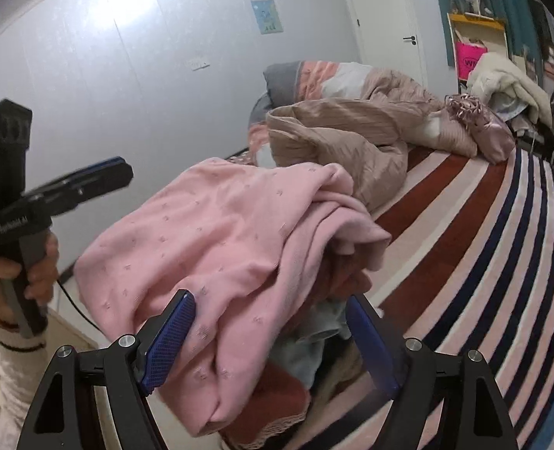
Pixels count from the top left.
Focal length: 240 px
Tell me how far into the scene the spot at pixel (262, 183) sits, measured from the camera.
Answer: Approx. 17.4 cm.
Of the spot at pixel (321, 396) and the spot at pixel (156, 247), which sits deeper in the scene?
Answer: The spot at pixel (321, 396).
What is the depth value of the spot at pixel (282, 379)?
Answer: Approx. 14.4 cm.
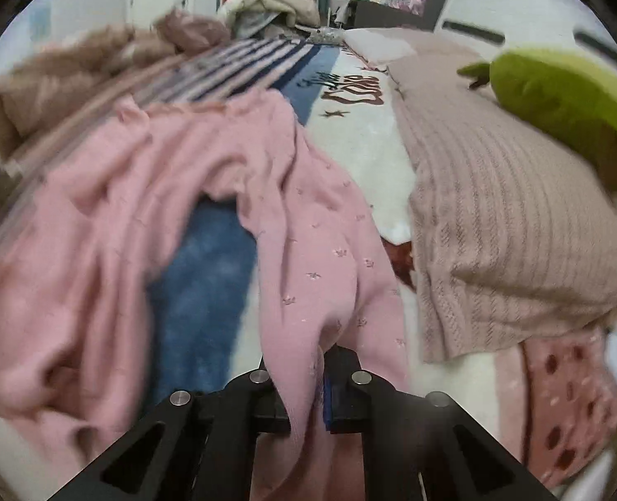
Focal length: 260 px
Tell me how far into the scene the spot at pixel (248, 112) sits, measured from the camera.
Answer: Approx. 27.3 cm.
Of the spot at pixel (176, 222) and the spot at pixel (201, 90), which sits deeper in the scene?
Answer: The spot at pixel (201, 90).
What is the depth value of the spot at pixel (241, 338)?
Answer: Approx. 13.3 cm.
